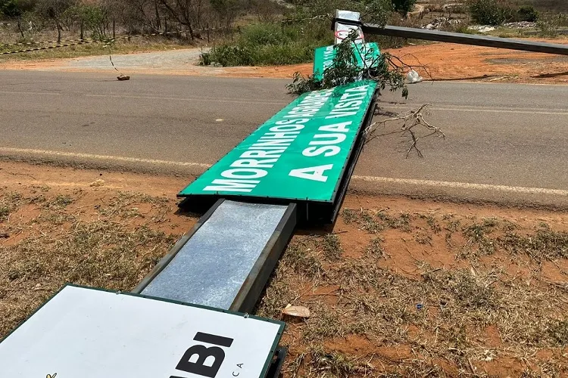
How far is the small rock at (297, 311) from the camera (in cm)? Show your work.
Edge pixels: (281, 309), (310, 314)
Real size ≈ 20.7 cm
Apparent size = √((310 − 281)² + (314 − 309)²) = 29 px
Focal length ≈ 420 px
Distance = focal length × real size / apparent size = 420 × 20.7 / 29 = 299.8 cm
